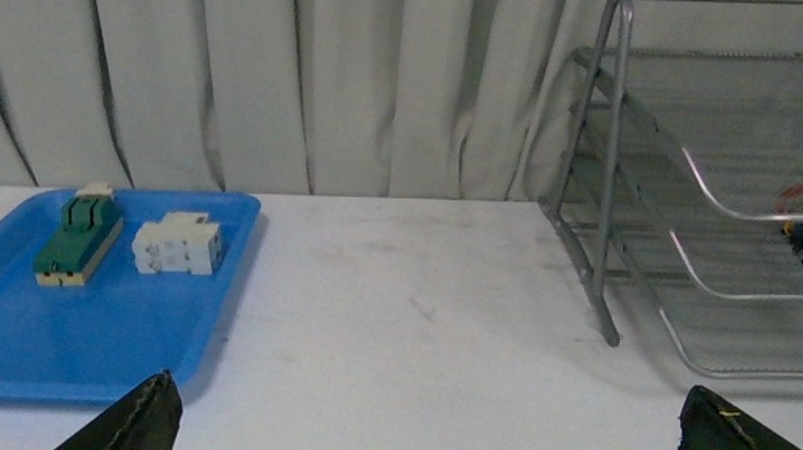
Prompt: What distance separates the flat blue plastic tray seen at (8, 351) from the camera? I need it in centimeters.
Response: 50.9 centimeters

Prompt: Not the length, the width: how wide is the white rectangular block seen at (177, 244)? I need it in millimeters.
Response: 85 millimeters

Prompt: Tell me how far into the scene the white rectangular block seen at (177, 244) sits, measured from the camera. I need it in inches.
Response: 23.4 inches

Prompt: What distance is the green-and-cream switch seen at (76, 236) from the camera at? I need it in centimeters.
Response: 61.2 centimeters

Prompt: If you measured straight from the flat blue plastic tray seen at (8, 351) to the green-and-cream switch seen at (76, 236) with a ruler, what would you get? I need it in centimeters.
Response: 14.2 centimeters

